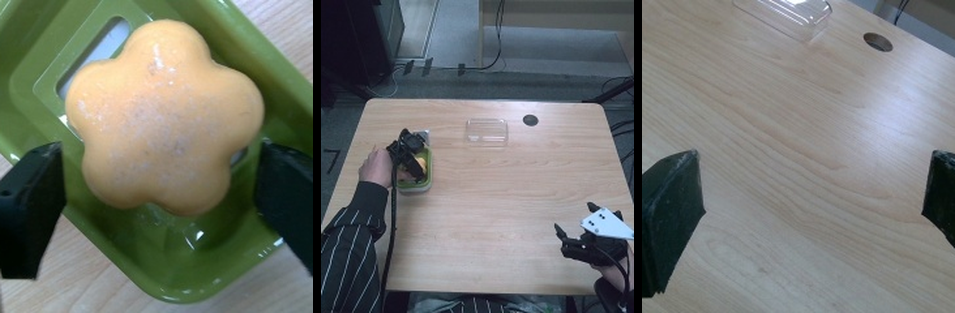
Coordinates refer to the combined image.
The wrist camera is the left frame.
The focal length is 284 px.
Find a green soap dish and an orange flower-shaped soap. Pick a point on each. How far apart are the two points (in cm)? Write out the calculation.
Green soap dish: pixel (305, 124), depth ≈ 9.0 cm
Orange flower-shaped soap: pixel (164, 117), depth ≈ 8.8 cm
Gap across the image ≈ 4.5 cm
Depth gap = 9.0 - 8.8 = 0.2 cm
Straight-line distance = √(gap across the image² + depth gap²) = √(4.5² + 0.2²) = 4.5 cm
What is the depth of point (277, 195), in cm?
8.4
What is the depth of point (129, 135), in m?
0.079
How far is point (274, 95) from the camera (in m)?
0.099
